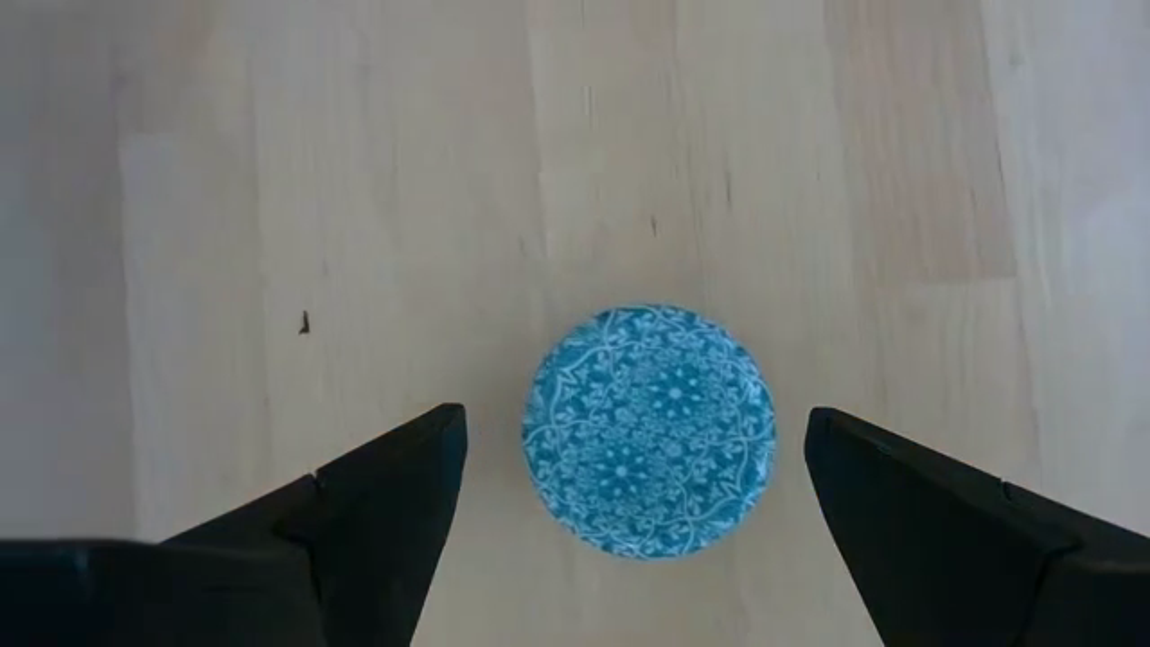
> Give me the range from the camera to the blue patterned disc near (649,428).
about 14.0 cm
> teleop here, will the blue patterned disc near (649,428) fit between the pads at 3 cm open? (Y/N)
N
